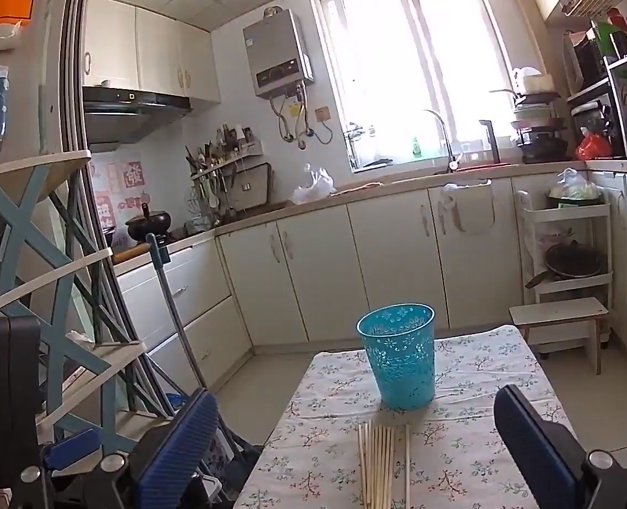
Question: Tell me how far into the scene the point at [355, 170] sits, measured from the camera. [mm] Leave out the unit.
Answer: 2034

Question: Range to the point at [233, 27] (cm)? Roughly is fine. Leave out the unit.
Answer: 204

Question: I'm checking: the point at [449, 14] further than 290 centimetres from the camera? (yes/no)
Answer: no

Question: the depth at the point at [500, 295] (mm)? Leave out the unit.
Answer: 1379

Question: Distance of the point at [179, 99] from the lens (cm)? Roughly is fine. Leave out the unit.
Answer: 170

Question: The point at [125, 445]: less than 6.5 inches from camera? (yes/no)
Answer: no

